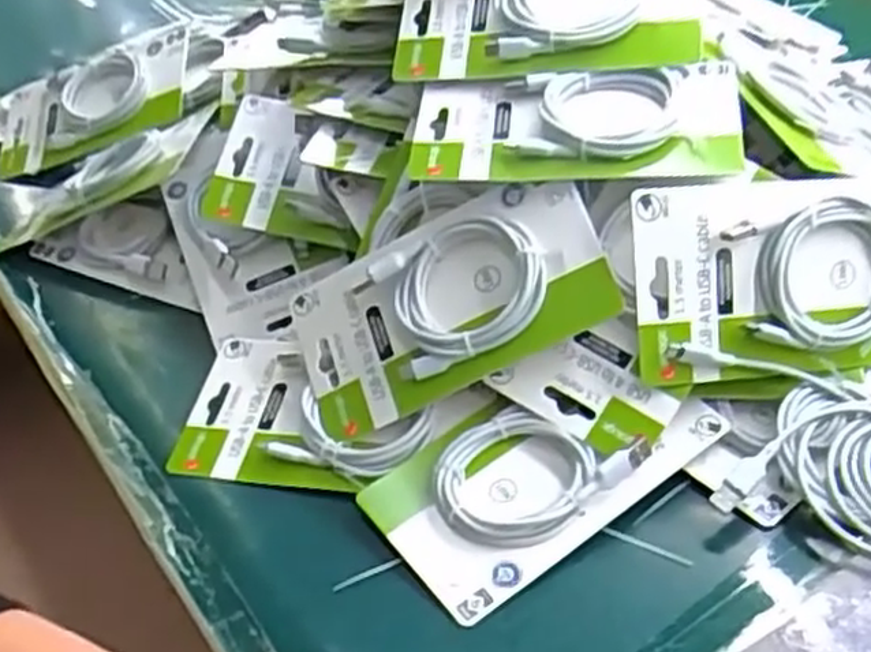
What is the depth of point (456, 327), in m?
0.502
